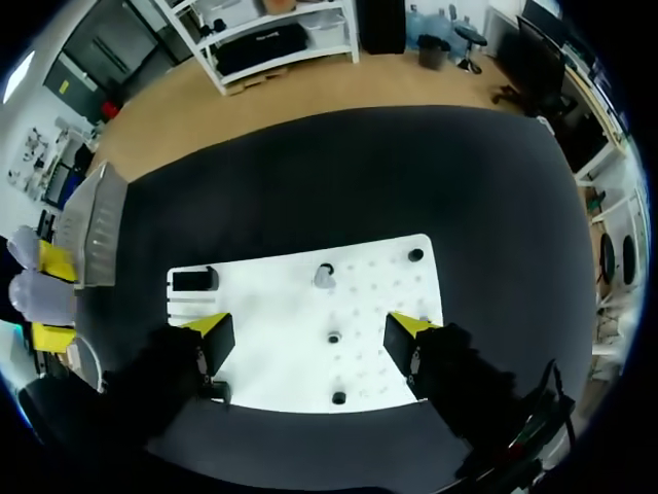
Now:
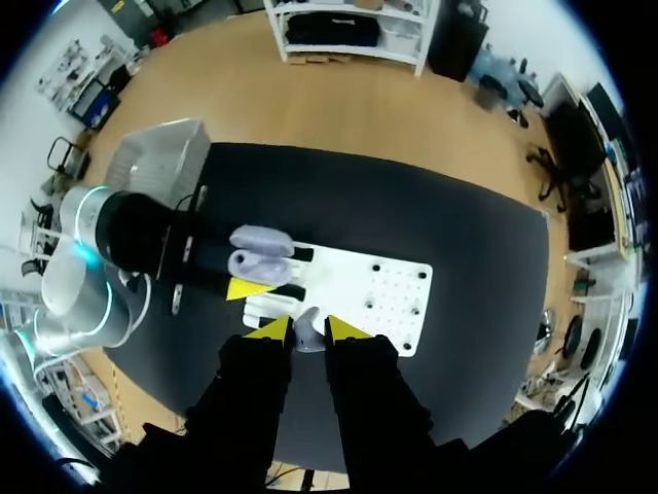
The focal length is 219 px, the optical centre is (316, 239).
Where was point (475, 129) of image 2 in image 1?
[432, 92]
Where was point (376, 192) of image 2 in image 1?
[302, 158]
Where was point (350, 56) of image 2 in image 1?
[284, 67]
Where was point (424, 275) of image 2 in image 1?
[419, 253]
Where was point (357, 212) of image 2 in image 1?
[280, 194]
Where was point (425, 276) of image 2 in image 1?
[421, 254]
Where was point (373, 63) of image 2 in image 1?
[310, 66]
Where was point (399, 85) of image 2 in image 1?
[341, 78]
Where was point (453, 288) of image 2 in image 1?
[477, 258]
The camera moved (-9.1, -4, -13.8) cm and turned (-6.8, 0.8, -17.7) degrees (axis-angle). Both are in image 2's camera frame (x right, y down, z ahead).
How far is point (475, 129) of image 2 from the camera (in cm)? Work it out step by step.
Same point in image 1: (432, 92)
Lens distortion: too large to triangulate
Estimated depth ≈ 115.2 cm
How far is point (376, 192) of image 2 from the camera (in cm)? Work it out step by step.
Same point in image 1: (302, 158)
Lens distortion: small
Corrected for the turn = (302, 158) rotated by (6.8, -0.8, 17.7) degrees = (329, 126)
Parallax in y = 126 - 192 = -66 px
Pixels from centre = 126 - 239 = -113 px
Depth = (focal length * move down - pixels from centre * move ahead) / parallax = (219 * (-4) - (-113) * (-13.8)) / (-66) = (-876 - 1559.4) / (-66) = -2435.4 / (-66) = 36.9 cm
